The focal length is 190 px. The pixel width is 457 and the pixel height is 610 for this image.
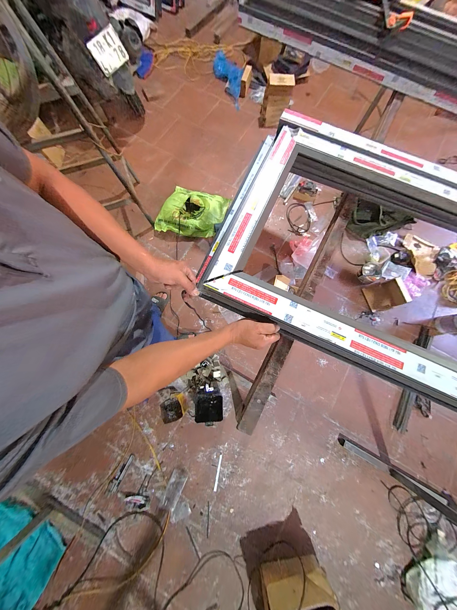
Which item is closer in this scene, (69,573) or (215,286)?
(215,286)

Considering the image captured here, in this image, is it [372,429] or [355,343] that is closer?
[355,343]

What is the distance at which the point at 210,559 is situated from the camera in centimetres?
109.3

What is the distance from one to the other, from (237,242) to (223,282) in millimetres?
106

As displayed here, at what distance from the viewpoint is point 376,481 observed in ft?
3.724

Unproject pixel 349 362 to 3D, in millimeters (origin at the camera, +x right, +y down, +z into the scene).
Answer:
(285, 135, 459)

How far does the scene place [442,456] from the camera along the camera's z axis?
1.217 metres

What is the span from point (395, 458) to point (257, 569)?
3.224 feet

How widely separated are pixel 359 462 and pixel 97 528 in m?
1.603

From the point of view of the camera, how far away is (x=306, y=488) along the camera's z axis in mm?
1143

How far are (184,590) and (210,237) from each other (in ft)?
6.918

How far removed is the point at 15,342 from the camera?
185 millimetres

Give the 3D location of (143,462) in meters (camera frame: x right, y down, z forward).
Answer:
(-0.513, 0.948, 1.176)

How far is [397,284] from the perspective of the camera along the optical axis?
138.5 cm

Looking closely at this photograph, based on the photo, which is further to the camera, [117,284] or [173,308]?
[173,308]

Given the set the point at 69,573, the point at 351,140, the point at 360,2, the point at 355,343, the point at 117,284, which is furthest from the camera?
the point at 69,573

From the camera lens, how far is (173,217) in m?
1.398

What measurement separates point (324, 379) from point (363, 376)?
0.249m

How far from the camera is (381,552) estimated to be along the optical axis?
106.9cm

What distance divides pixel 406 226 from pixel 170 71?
2.496 meters

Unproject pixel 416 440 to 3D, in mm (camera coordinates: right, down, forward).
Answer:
(1197, 858, 1237)

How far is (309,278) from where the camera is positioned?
1.844 feet

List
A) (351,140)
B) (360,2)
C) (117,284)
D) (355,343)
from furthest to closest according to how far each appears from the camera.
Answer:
(360,2), (351,140), (355,343), (117,284)
